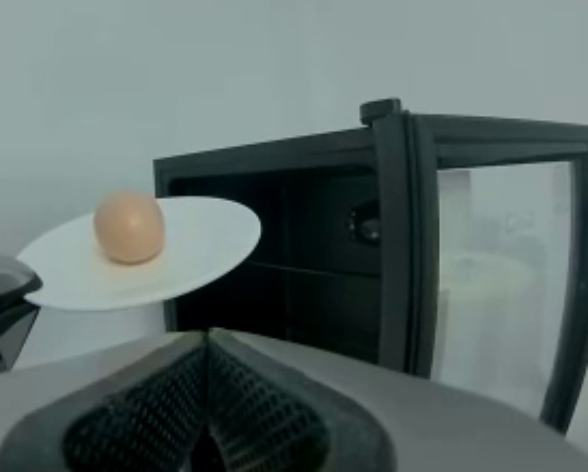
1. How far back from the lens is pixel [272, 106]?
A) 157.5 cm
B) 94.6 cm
B)
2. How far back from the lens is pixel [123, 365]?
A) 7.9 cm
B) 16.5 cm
A)
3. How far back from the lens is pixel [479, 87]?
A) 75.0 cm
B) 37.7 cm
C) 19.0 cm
A)
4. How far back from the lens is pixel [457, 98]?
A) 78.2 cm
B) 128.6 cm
A)
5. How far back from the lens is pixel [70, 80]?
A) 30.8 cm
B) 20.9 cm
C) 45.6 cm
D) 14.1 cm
C)
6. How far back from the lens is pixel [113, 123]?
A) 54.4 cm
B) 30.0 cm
A)
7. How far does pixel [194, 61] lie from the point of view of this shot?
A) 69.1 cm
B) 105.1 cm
A)
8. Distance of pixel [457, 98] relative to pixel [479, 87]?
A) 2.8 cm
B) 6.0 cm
B)
